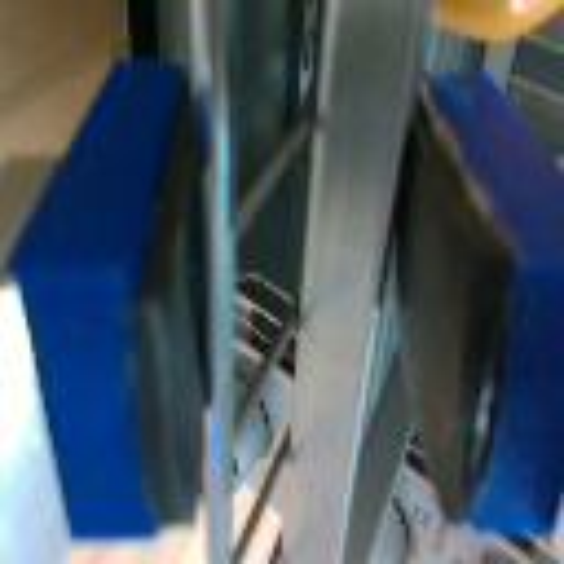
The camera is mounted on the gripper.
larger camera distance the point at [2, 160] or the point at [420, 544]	point at [420, 544]
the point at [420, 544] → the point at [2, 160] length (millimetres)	192
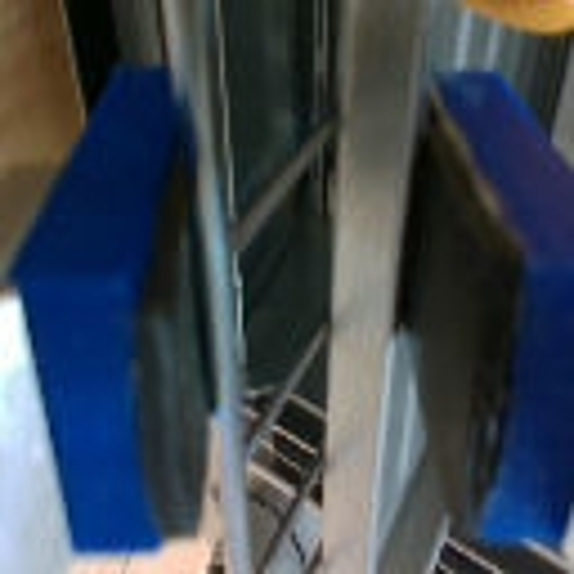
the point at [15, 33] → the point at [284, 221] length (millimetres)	126
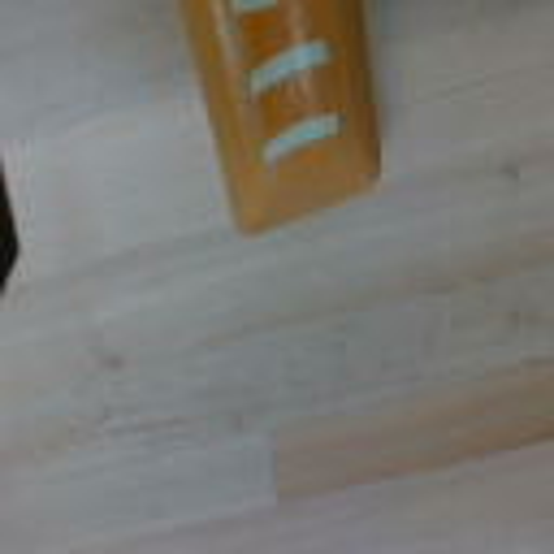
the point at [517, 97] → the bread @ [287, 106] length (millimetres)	78
